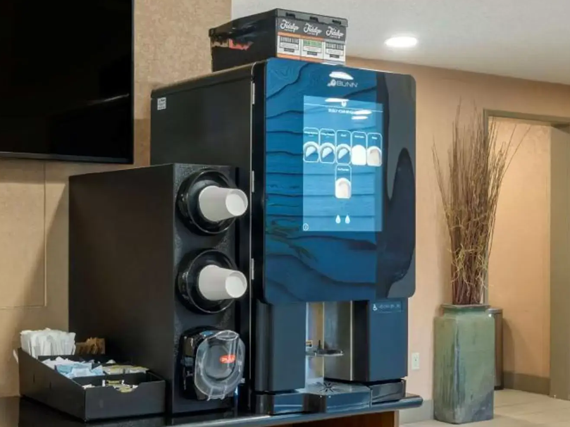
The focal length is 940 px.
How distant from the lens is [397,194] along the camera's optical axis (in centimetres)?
255

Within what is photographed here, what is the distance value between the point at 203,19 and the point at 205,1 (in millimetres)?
59

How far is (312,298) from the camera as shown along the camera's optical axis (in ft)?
7.81

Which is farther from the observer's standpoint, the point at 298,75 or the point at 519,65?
the point at 519,65

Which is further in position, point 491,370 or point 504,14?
point 491,370

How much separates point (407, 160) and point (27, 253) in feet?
3.57

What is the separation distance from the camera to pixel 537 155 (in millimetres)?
7979

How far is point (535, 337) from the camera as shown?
789cm

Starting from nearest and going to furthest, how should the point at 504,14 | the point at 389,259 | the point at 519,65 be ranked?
the point at 389,259
the point at 504,14
the point at 519,65

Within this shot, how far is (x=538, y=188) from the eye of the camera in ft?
26.0

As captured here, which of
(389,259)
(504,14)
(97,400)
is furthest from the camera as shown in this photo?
(504,14)

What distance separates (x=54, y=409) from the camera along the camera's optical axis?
88.0 inches

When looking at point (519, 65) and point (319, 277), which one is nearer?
point (319, 277)

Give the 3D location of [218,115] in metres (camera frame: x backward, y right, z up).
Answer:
(-2.45, -0.18, 0.26)

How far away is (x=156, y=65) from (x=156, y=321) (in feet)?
3.15

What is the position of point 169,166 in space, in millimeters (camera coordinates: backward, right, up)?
(-2223, -275, 112)

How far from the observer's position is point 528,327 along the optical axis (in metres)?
7.93

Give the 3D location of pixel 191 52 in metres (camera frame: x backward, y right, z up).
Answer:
(-2.97, -0.30, 0.51)

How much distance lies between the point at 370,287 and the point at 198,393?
562mm

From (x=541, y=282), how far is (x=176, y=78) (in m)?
5.56

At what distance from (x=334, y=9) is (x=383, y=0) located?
0.30m

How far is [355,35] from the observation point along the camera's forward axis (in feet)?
18.5

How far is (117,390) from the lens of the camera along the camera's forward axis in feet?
6.94
